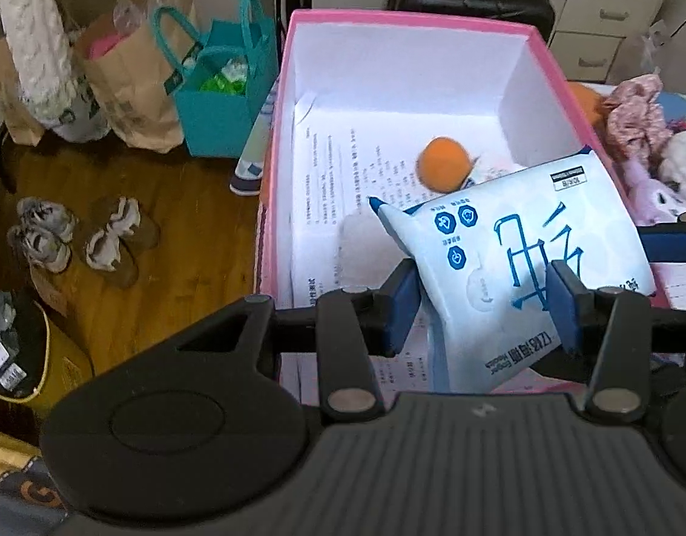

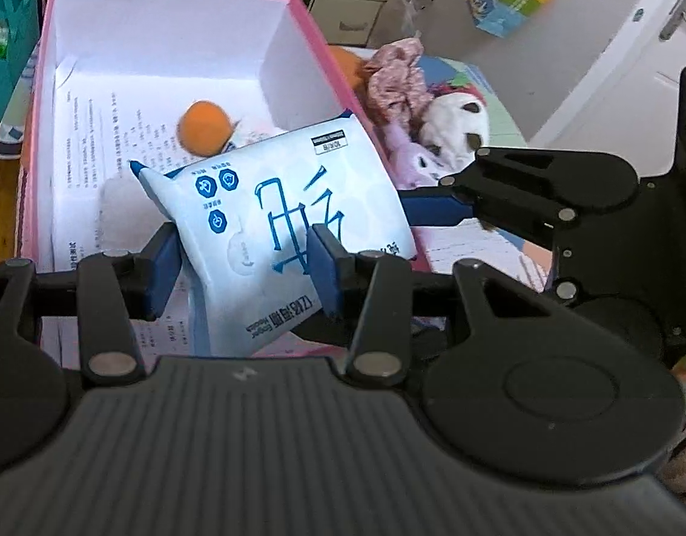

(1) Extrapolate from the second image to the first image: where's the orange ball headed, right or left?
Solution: Right.
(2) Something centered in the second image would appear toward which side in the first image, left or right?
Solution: Right.
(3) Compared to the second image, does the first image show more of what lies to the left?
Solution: Yes.
